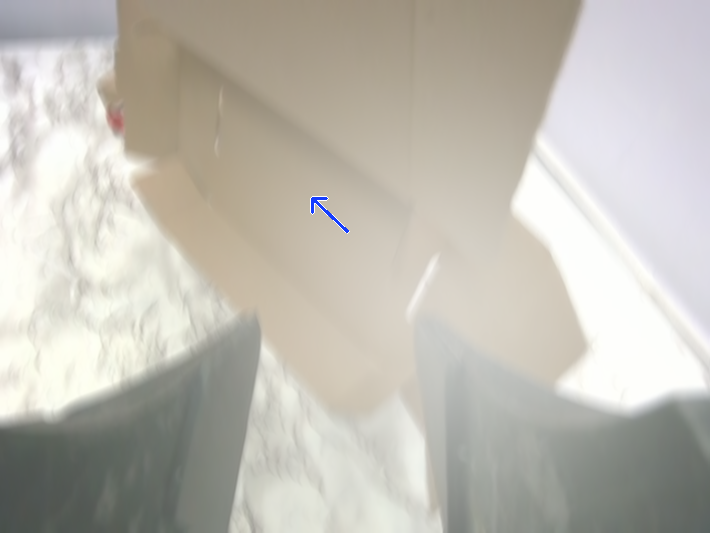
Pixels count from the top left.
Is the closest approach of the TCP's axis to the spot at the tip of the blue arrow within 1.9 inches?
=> No.
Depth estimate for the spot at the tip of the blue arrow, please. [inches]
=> Approx. 13.2 inches.
